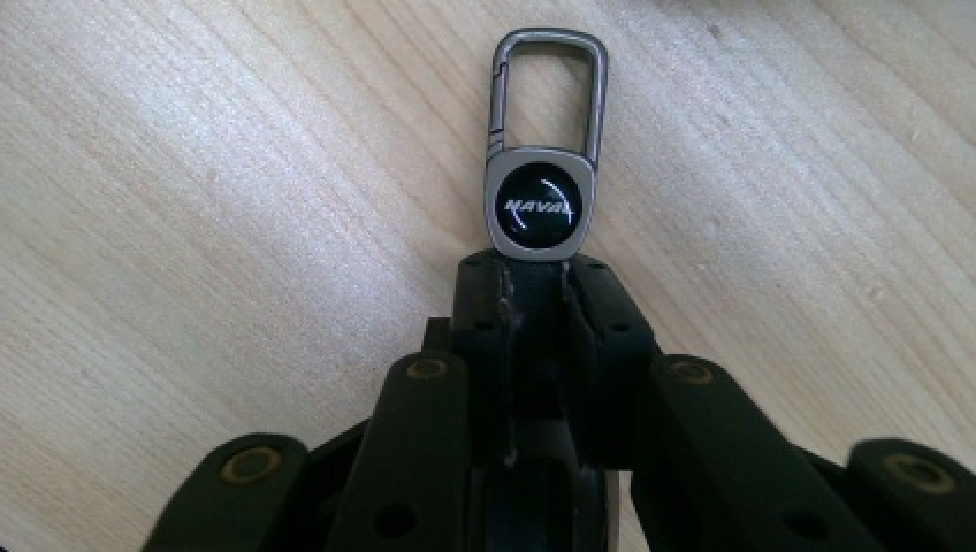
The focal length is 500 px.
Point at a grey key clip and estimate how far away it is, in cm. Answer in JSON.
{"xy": [544, 173], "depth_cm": 7.8}
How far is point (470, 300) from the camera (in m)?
0.08
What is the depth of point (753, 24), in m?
0.10
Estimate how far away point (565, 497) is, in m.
0.08
